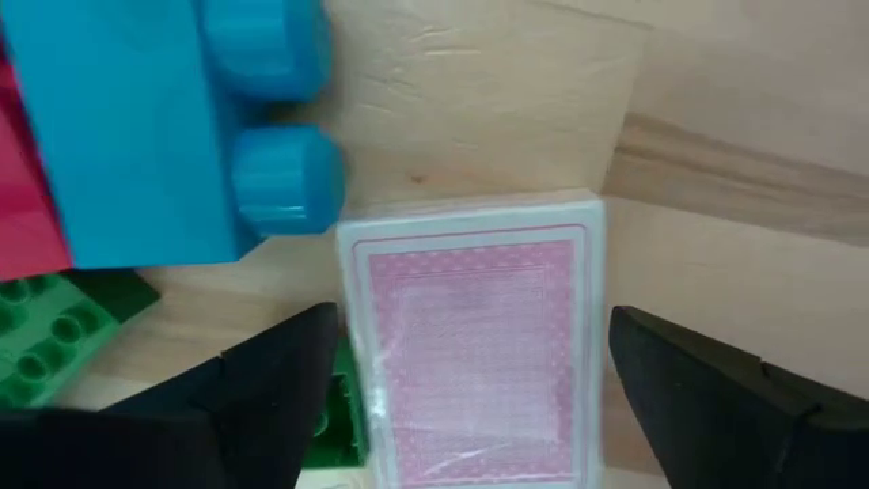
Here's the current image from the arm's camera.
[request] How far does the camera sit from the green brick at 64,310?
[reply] About 113 mm.
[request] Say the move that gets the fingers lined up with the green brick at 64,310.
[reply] Left by 106 mm, then up by 1 mm.
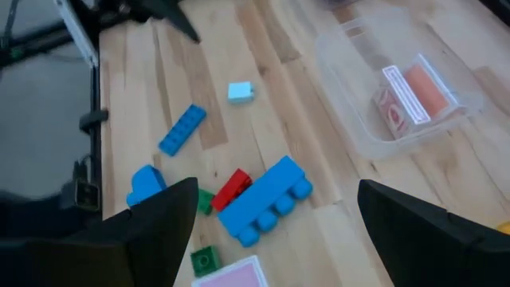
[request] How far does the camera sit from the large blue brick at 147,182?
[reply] About 389 mm.
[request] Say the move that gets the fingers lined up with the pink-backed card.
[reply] Left by 29 mm, then down by 212 mm.
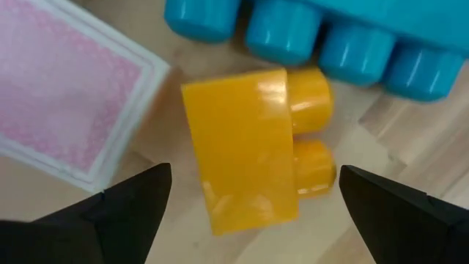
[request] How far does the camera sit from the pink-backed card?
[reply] About 92 mm.
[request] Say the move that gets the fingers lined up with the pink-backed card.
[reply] Left by 69 mm, then up by 44 mm.
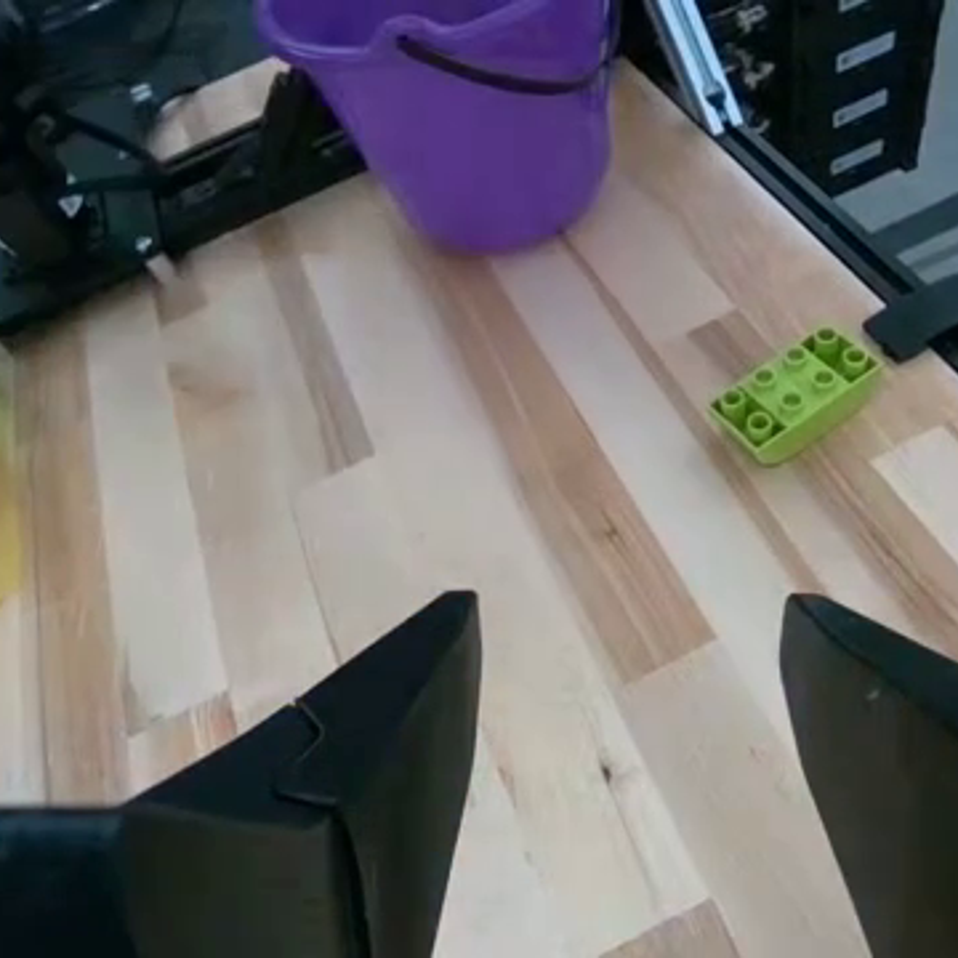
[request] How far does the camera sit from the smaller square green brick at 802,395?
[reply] About 334 mm.
